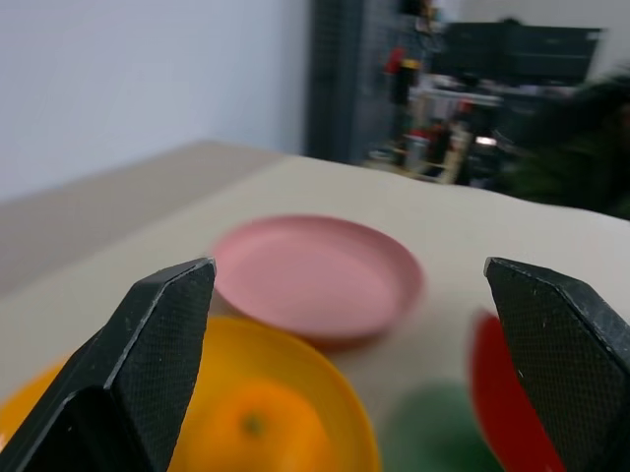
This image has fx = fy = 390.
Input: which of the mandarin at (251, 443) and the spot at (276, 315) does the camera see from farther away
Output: spot at (276, 315)
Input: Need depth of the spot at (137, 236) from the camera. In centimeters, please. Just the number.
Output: 42
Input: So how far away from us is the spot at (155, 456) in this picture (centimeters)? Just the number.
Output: 7
